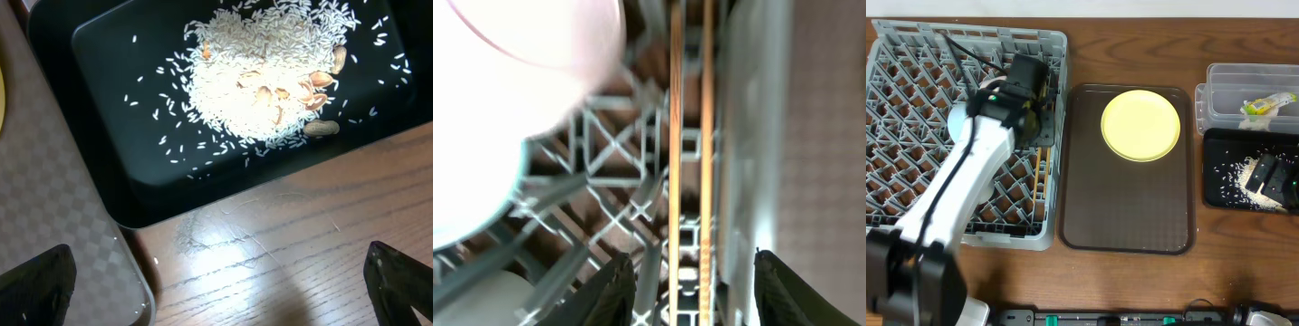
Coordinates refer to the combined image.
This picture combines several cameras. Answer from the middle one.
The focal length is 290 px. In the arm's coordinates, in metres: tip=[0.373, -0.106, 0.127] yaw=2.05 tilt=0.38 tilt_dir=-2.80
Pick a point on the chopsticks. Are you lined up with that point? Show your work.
Chopsticks: pixel (707, 138)
Where the gripper would land: (678, 197)
Offset right in the picture ≈ 0.019 m
Offset up in the picture ≈ 0.043 m
Picture right, in the arm's axes = (cos(yaw), sin(yaw)) = (cos(2.05), sin(2.05)) = (-0.461, 0.887)
Picture up, in the arm's axes = (-sin(yaw), cos(yaw)) = (-0.887, -0.461)
Move = offset right · picture right + offset up · picture up = 0.019 · (-0.461, 0.887) + 0.043 · (-0.887, -0.461) = (-0.047, -0.003) m
Target = tip + move = (0.373, -0.106) + (-0.047, -0.003) = (0.326, -0.109) m
Distance to move = √((-0.047)² + (-0.003)²) = 0.047 m
Lined up (within 0.02 m)? 0.047 ≥ 0.02, so no
